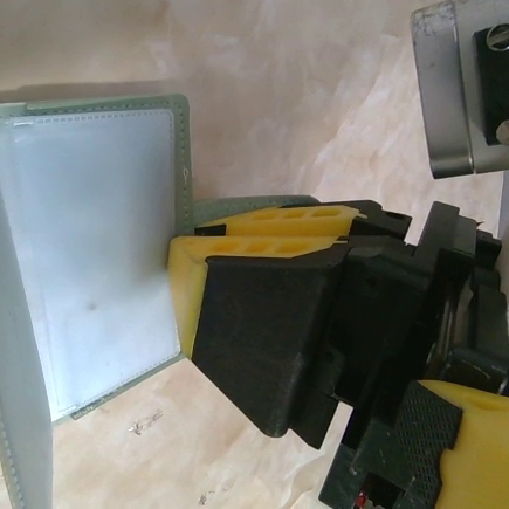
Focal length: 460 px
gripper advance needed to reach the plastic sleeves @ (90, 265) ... 59 millimetres
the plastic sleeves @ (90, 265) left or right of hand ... Left
